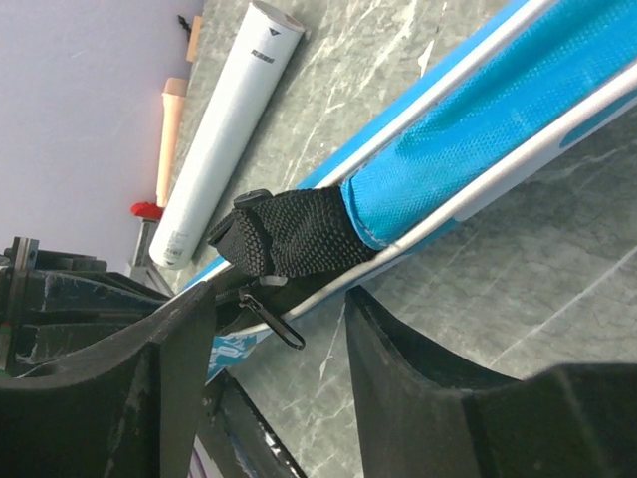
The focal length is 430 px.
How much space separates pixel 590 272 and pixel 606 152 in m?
0.071

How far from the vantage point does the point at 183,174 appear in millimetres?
587

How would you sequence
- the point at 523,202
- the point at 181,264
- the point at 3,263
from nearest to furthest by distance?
the point at 3,263 < the point at 523,202 < the point at 181,264

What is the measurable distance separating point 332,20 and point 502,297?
329 mm

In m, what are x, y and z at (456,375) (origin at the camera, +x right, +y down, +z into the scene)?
(0.023, 0.023, 0.074)

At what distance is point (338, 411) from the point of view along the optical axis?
417 mm

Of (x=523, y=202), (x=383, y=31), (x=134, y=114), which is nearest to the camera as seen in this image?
(x=523, y=202)

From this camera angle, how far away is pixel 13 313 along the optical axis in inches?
8.58

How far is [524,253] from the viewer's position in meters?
0.294

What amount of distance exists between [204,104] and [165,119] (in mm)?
121

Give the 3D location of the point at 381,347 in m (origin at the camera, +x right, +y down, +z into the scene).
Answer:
(0.013, 0.022, 0.088)

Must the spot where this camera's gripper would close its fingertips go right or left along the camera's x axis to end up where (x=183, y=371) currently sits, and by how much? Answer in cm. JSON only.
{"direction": "left", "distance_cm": 1.9}

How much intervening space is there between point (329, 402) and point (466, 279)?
7.62 inches

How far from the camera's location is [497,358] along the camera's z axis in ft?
0.999

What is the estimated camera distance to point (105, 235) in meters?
0.798

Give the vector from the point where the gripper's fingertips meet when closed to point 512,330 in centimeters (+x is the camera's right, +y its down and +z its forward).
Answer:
(14.4, 4.3, 14.9)

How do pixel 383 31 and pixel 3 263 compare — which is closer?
pixel 3 263

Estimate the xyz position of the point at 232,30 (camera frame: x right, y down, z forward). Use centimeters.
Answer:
(-12.7, -30.6, 62.3)

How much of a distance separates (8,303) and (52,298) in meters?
0.021

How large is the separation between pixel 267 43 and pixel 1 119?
469 millimetres

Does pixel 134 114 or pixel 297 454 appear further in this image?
pixel 134 114

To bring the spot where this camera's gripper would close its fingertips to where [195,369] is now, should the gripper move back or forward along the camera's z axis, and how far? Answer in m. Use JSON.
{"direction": "back", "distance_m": 0.034}

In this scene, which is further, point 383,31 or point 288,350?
point 288,350

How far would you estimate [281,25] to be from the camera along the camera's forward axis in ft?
1.504

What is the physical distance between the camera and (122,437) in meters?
0.067

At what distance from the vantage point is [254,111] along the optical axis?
1.711 feet

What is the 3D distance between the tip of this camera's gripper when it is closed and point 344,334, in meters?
0.281
